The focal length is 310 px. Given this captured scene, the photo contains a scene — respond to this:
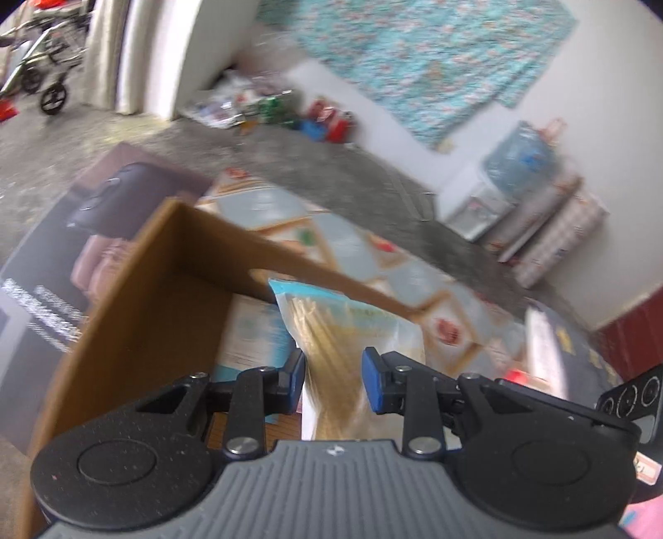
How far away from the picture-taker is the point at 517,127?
1.239m

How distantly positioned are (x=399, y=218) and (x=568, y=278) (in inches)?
62.14

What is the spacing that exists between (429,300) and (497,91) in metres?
1.387

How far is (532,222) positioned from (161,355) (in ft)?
6.301

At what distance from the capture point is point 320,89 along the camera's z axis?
4.796ft

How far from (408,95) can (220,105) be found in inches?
38.63

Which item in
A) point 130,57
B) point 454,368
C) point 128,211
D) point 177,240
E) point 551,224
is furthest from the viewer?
point 551,224

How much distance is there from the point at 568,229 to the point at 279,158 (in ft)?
5.567

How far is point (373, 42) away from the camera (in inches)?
46.61

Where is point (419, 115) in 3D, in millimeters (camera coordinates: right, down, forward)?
(448, -908, 1437)

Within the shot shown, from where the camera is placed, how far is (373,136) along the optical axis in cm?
162.7

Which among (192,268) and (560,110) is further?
(560,110)

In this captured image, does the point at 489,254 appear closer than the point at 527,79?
No

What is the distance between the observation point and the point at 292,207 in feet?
1.674

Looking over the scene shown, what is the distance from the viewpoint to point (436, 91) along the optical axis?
1312 millimetres

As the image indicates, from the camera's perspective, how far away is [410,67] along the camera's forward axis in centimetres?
124.8

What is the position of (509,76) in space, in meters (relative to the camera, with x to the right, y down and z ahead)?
(0.880, -1.060, 1.121)

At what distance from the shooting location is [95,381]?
0.204 meters

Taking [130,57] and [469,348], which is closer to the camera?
[469,348]

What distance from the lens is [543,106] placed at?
46.10 inches

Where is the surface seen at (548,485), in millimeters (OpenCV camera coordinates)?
(42, 39, 41)

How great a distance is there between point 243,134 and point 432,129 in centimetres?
99.8

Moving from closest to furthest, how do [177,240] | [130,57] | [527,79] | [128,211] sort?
[177,240] → [128,211] → [130,57] → [527,79]
